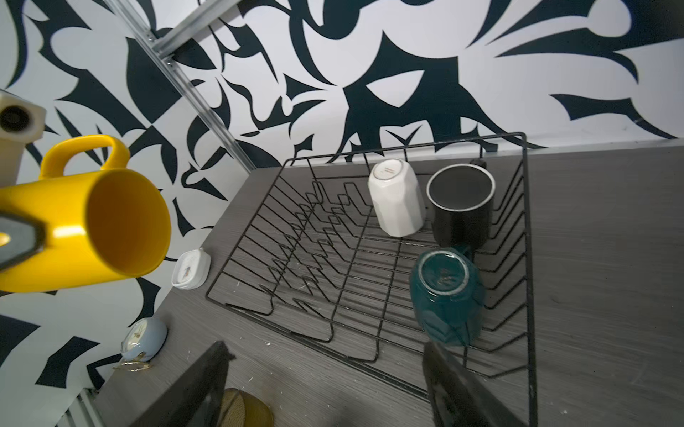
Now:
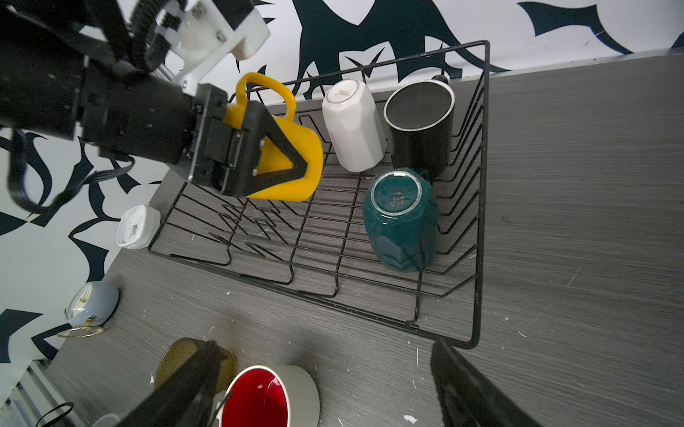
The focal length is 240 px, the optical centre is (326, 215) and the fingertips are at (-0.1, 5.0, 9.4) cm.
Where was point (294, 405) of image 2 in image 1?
out of view
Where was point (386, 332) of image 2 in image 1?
[430, 409]
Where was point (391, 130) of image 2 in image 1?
[433, 206]
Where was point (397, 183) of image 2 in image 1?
[444, 263]
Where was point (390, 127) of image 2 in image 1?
[433, 204]
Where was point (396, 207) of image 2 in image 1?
[444, 287]
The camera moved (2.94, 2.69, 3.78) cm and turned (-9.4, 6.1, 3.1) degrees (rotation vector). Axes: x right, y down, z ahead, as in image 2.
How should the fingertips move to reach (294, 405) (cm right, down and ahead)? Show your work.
Match in image 1: out of view, so can't triangulate
Depth by eye ≈ 24.4 cm
Right of the camera ≈ -3.2 cm
Down from the camera ≈ 18.1 cm
From the fingertips = (right, down, depth) − fingertips = (-3.2, 18.1, 24.4) − (-0.1, 5.0, 9.4) = (-3.1, 13.1, 15.0) cm
If I closed now, would that point be between the fingertips? no
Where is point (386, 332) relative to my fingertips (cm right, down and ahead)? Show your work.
Match in image 1: (430, 409)
Lens distortion: small
Corrected for the turn = (430, 409) rotated by (9.4, -6.1, -3.1) degrees = (400, 341)
Shift in x = 400 − 386 = 14 px
Pixels from centre = 400 − 326 = 74 px
Depth = (focal length × move right − pixels from centre × move ahead) / shift = (240 × 2.94 − 74 × 3.78) / 14 = (705.6 − 279.72) / 14 = 425.88 / 14 = 30.4 cm
Right of the camera ≈ 7.6 cm
Down from the camera ≈ 14.0 cm
From the fingertips = (right, down, depth) − fingertips = (7.6, 14.0, 30.4) − (-0.1, 5.0, 9.4) = (7.7, 9.0, 21.0) cm
If I closed now, would that point be between the fingertips? no
